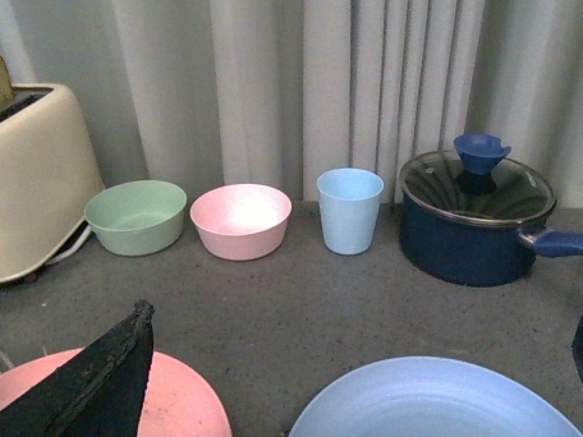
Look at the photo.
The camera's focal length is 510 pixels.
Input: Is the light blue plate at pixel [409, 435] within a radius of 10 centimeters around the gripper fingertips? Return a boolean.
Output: false
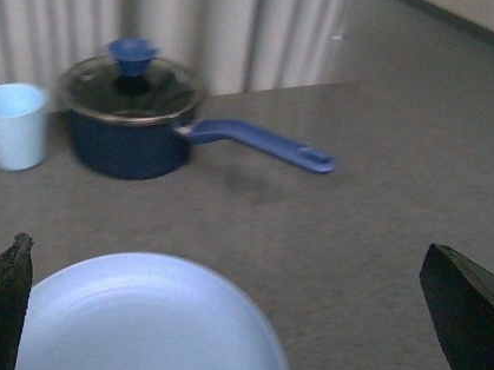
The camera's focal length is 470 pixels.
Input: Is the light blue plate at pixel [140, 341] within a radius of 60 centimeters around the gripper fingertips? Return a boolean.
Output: true
